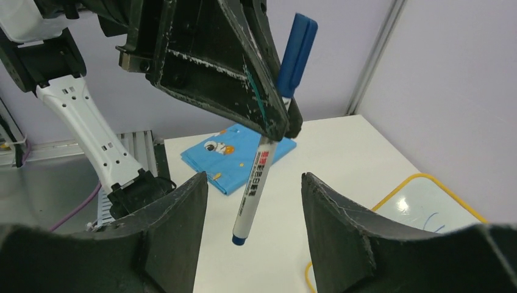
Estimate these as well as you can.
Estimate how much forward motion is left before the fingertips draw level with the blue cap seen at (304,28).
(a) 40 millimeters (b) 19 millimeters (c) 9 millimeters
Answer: a
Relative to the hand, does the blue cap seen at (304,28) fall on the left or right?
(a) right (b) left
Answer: a
